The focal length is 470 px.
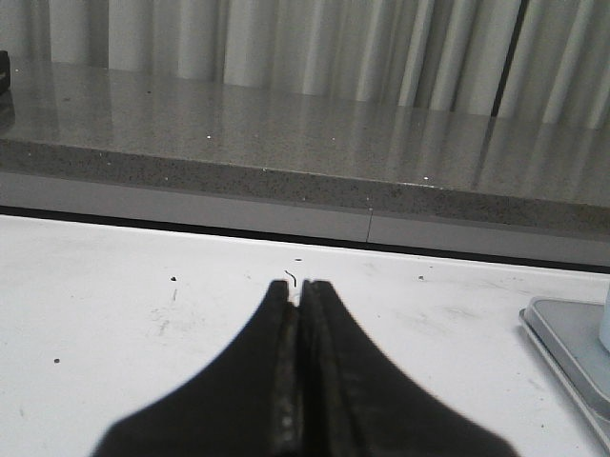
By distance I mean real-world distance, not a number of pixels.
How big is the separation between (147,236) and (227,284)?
14.2cm

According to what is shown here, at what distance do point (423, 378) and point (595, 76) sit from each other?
1108 mm

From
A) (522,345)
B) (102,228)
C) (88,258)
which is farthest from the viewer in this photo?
(102,228)

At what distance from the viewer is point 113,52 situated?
1.106 metres

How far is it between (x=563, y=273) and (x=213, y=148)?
0.485 meters

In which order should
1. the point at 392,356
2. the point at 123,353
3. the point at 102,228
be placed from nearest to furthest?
the point at 123,353 → the point at 392,356 → the point at 102,228

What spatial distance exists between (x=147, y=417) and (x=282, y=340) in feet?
0.112

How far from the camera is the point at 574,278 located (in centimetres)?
60.0

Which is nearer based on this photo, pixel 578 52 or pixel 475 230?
pixel 475 230

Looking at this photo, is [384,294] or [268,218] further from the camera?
[268,218]

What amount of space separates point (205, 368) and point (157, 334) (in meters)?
0.356

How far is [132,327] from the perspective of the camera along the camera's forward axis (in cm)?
40.8

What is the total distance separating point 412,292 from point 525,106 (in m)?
0.887

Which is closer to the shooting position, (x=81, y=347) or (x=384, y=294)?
(x=81, y=347)

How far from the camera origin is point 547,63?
1.165 metres

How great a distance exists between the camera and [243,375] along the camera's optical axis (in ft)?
0.243

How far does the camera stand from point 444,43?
3.692 feet

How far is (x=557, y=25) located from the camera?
1.127 meters

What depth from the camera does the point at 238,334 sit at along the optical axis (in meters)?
0.092

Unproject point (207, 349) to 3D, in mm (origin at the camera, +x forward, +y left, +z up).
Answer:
(394, 83, -120)

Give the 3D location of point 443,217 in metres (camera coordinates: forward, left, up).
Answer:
(0.590, -0.174, -0.013)

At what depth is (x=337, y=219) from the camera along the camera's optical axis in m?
0.598

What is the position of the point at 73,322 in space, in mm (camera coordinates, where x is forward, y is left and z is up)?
(407, 200, -99)
